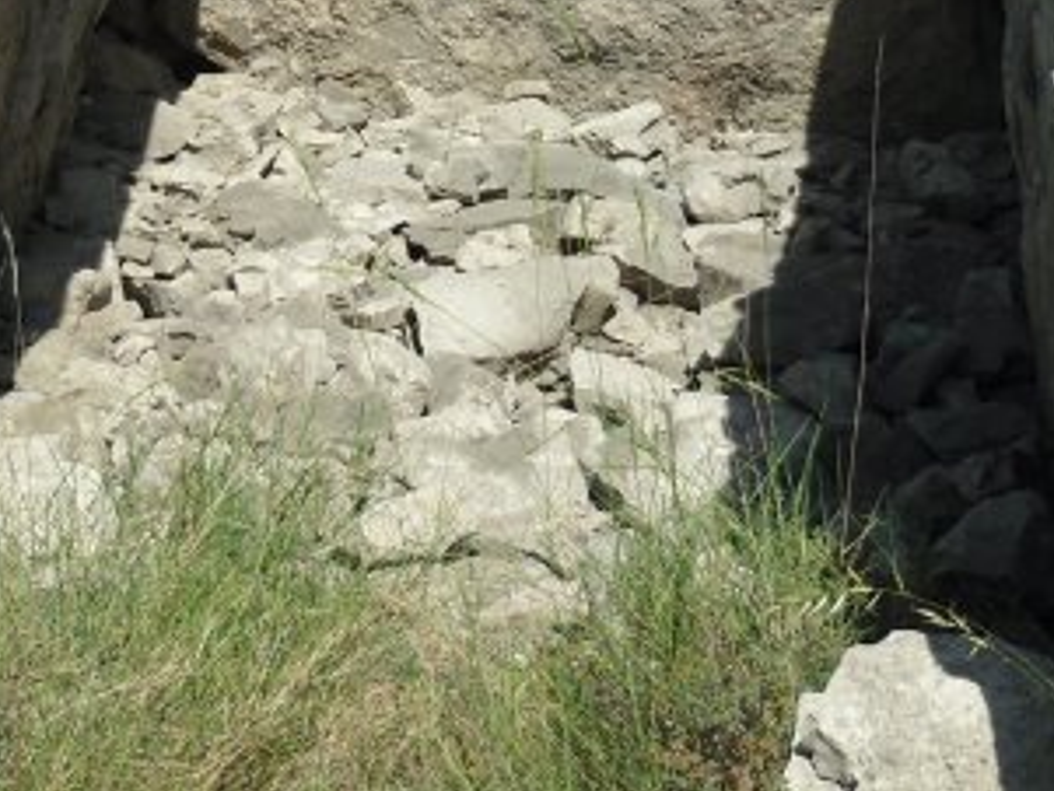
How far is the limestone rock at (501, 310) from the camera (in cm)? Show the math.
Endpoints: (413, 324), (617, 293)
Physical size ≈ 36.7 cm
Size in the image = √((617 - 413)² + (324 - 293)²) = 206 px
Focal length ≈ 2570 px
Distance = focal length × physical size / size in the image = 2570 × 36.7 / 206 = 457.9 cm
